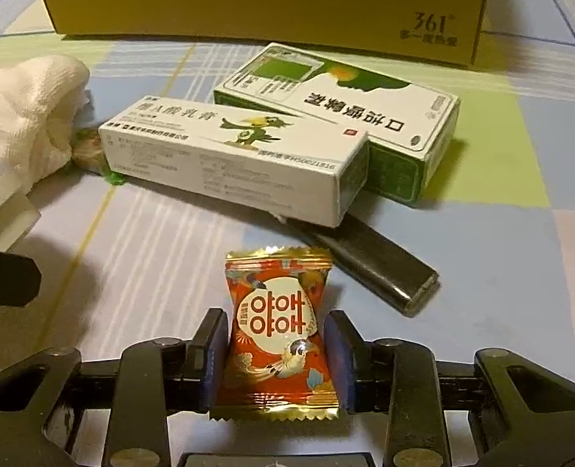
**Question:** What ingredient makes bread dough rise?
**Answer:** Yeast

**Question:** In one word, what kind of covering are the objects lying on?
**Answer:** Tablecloth

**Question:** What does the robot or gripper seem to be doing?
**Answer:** Picking up a small packet

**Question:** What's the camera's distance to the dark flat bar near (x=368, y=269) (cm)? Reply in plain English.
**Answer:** Measured from the camera, the dark flat bar near (x=368, y=269) is 19.0 cm away.

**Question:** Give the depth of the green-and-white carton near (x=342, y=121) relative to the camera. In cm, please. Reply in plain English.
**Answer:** From the lens, the green-and-white carton near (x=342, y=121) is about 21.2 cm away.

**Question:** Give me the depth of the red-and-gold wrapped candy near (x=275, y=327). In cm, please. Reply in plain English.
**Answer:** The camera is separated from the red-and-gold wrapped candy near (x=275, y=327) by 12.3 cm.

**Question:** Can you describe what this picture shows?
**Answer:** A black gripper is around a small red and gold packet, with two small cartons, a dark bar and a few other items lying nearby.

